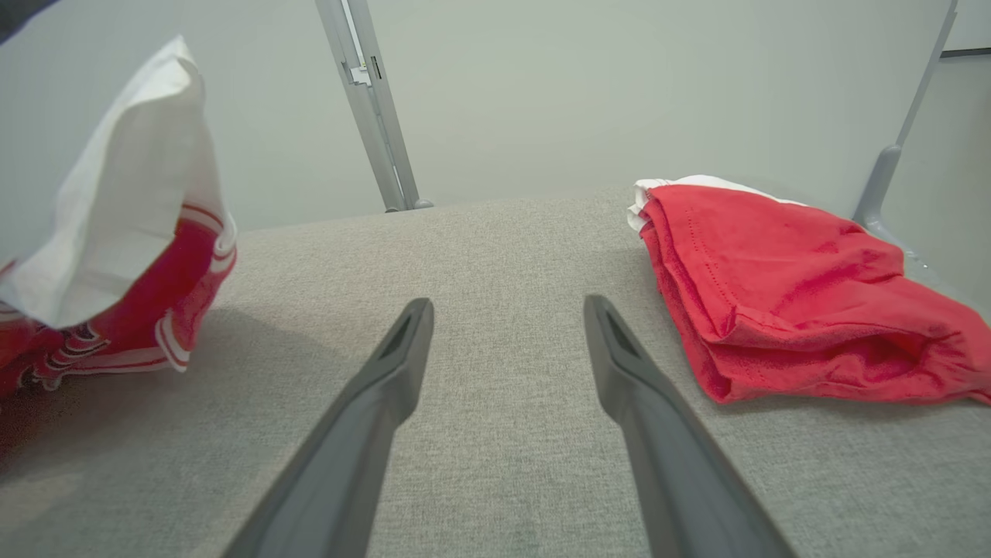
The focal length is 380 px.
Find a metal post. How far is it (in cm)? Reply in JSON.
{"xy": [372, 100], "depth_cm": 67.7}
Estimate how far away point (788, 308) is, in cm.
19.3
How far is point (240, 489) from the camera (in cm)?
18.7
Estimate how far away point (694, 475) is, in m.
0.06
